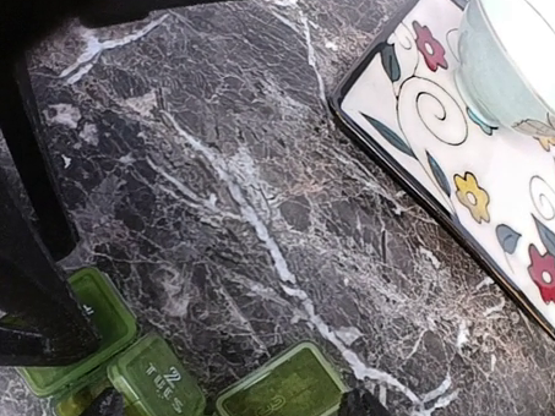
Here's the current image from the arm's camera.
Taking x to grow rightward, would the offset dx = x_object - x_centre for the flowered tray located at x=501, y=187 be positive or negative?
Positive.
A person stands in front of the camera, facing it. Which of their hands, right or left, is farther from the flowered tray located at x=501, y=187?
Right.
